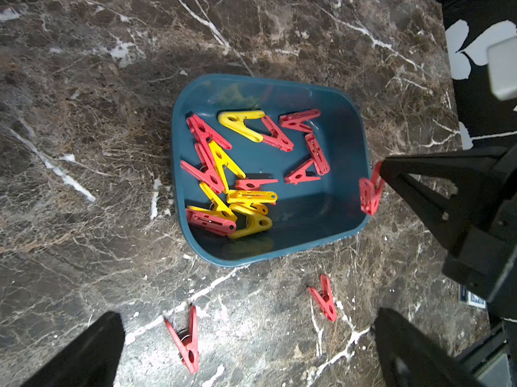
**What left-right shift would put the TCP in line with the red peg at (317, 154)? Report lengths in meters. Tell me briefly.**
0.098m right.

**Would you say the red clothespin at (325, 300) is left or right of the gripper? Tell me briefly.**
Right, no doubt.

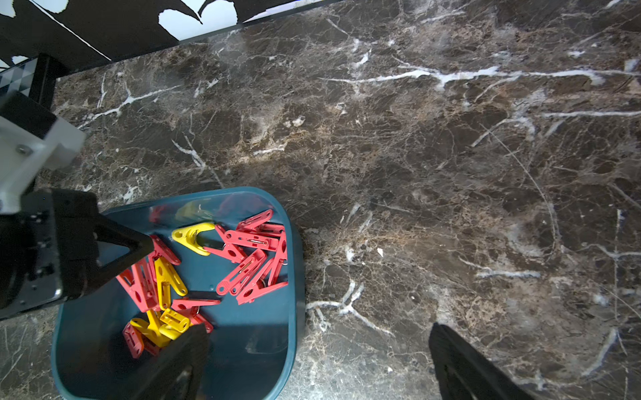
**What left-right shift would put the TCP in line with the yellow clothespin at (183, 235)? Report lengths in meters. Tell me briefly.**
0.160m left.

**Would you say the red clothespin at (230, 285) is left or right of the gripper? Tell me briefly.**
Left, no doubt.

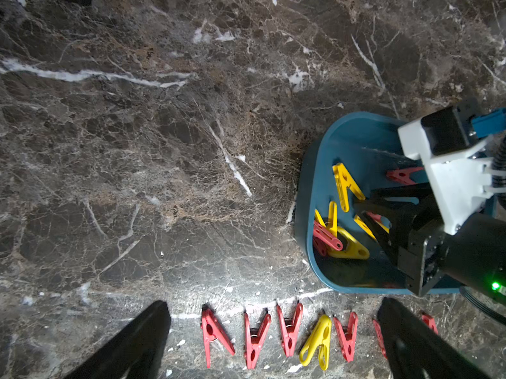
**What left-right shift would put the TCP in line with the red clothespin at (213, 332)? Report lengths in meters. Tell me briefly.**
0.061m left.

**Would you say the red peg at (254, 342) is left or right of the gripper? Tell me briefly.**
Left, no doubt.

